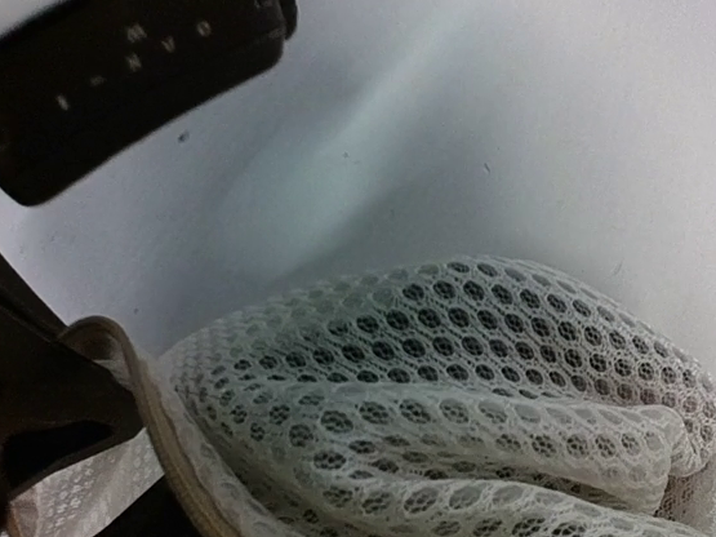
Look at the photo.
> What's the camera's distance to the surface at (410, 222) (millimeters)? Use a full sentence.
The surface at (410, 222) is at a depth of 139 millimeters.
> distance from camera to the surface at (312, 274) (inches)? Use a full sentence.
Along the camera's viewing axis, the surface at (312, 274) is 5.4 inches out.
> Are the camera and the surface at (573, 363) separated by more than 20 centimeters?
no
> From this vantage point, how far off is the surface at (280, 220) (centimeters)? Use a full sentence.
Measured from the camera, the surface at (280, 220) is 14.2 centimeters away.
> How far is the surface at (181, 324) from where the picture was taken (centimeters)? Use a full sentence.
The distance from the camera to the surface at (181, 324) is 13.8 centimeters.
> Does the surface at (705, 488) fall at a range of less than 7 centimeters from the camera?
no
